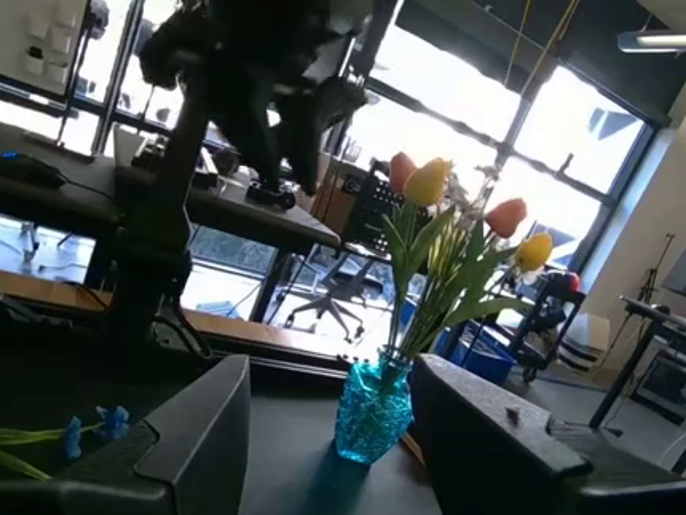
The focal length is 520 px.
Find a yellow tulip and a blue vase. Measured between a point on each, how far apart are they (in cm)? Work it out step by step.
Yellow tulip: pixel (426, 184), depth ≈ 47.8 cm
Blue vase: pixel (377, 415), depth ≈ 54.7 cm
Difference in the image plane ≈ 23.3 cm
Depth difference = 54.7 - 47.8 = 6.9 cm
Total distance = √(difference in the image plane² + depth difference²) = √(23.3² + 6.9²) = 24.3 cm
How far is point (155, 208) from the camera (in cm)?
56.8
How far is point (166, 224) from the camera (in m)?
0.569
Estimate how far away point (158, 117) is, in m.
3.187
